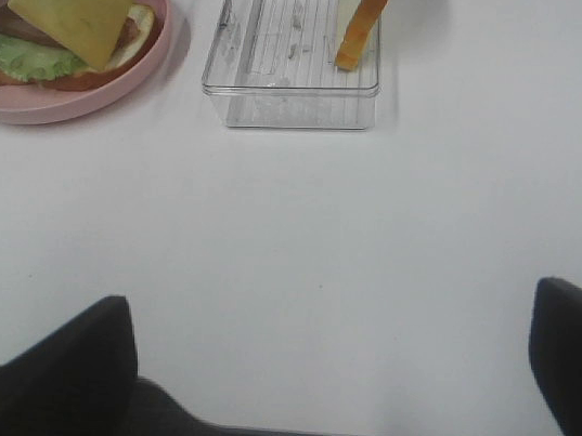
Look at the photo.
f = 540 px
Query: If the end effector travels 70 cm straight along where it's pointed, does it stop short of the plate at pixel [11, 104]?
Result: No.
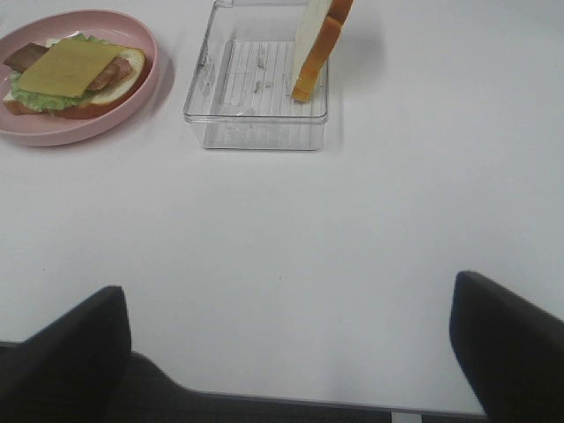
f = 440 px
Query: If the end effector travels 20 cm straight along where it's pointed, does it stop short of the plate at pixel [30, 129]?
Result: Yes.
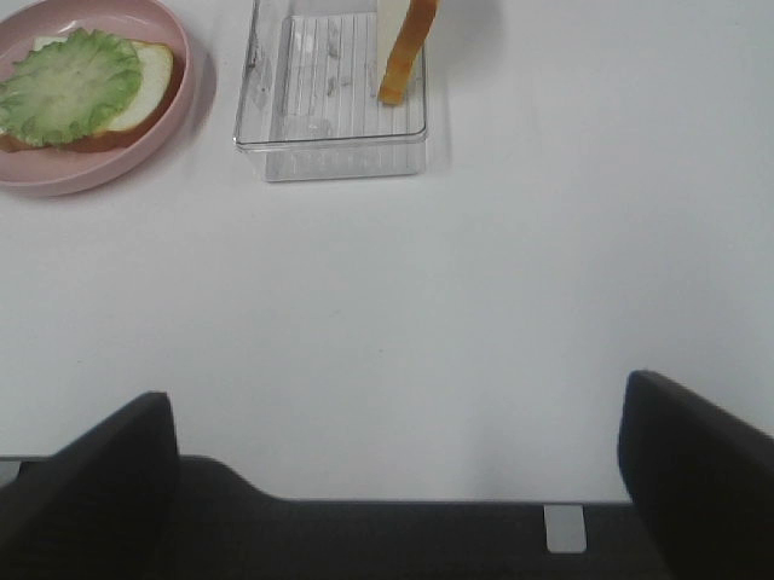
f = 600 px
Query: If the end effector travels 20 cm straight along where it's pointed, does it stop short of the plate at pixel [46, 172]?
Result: Yes.
